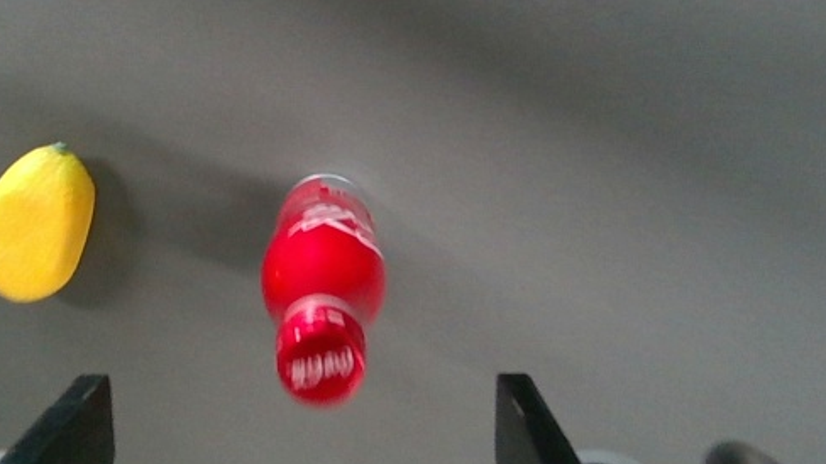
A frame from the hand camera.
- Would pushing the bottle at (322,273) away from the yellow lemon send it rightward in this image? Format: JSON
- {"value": "yes"}
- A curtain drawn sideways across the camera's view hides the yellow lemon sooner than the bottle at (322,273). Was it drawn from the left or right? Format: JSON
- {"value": "left"}
